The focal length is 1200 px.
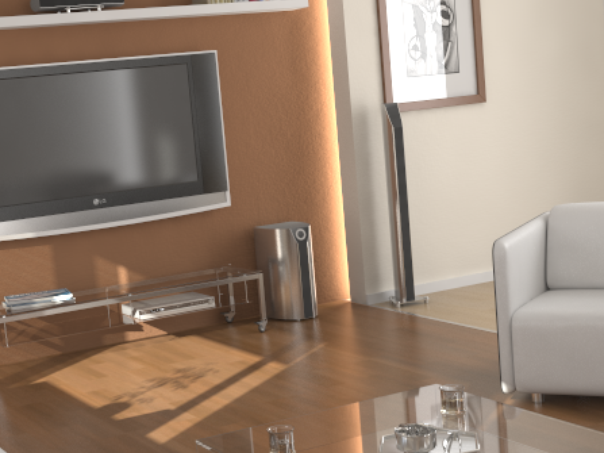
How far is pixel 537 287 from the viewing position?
5.10 metres

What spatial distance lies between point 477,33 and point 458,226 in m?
1.17

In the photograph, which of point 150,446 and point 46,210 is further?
point 46,210

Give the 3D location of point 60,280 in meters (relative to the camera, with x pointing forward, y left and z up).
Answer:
(6.40, 1.31, -0.29)

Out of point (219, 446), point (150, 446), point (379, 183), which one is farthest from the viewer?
point (379, 183)

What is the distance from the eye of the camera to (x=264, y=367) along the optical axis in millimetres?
5755

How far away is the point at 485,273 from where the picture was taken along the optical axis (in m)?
7.54

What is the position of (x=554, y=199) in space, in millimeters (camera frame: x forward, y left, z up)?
(7815, -1605, 170)

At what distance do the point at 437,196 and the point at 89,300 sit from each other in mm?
2363

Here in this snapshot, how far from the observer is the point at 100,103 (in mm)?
6368

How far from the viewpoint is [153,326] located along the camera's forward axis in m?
6.71

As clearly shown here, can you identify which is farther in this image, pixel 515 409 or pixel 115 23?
pixel 115 23

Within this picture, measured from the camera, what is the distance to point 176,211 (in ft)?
21.8

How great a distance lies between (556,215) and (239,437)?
7.19ft

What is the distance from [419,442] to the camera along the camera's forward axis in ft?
10.8

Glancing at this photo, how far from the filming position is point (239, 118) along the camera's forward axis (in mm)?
6904

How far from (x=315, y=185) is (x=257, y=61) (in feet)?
2.70

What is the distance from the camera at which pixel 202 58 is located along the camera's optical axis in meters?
6.65

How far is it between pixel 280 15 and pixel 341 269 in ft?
5.13

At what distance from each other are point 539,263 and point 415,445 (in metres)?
2.04

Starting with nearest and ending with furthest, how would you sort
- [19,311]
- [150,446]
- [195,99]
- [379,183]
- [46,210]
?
[150,446] → [19,311] → [46,210] → [195,99] → [379,183]

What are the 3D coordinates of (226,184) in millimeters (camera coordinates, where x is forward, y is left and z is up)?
(6779, 430, 237)

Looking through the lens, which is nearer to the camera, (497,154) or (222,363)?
(222,363)
